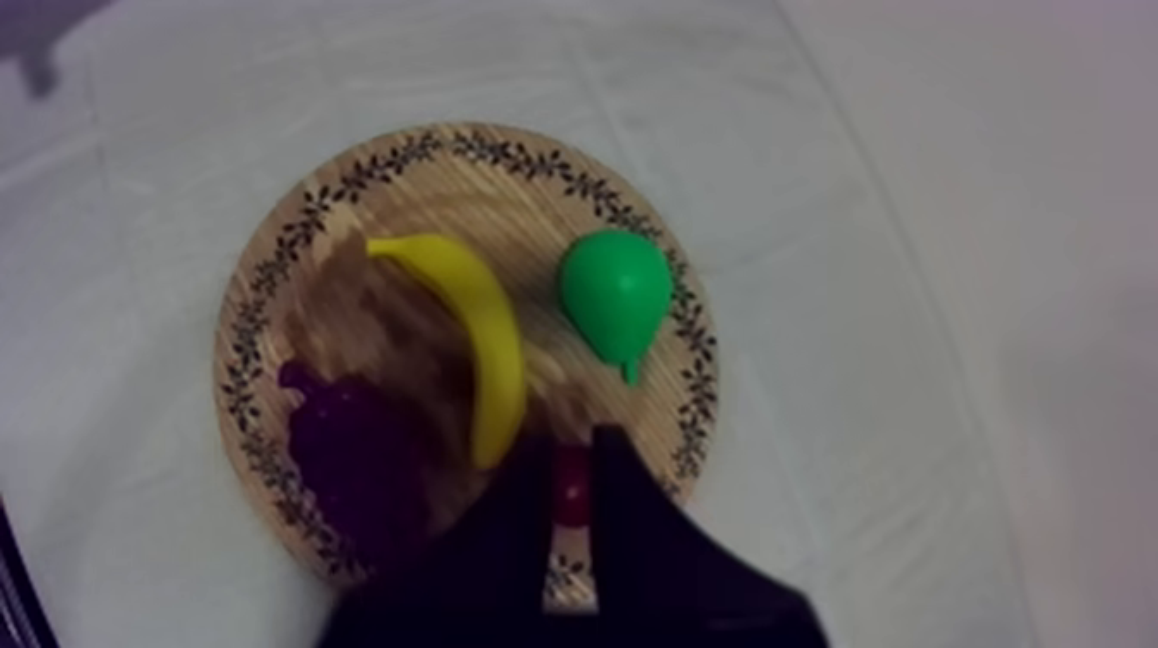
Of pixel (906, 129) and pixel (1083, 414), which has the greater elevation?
Pixel (1083, 414)
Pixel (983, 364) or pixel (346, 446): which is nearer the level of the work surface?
Pixel (983, 364)
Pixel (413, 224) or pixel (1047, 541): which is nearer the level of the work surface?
Pixel (413, 224)
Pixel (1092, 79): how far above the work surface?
191 mm
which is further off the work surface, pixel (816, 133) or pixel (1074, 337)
Pixel (1074, 337)
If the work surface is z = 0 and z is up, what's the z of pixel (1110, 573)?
89 mm
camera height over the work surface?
390 mm
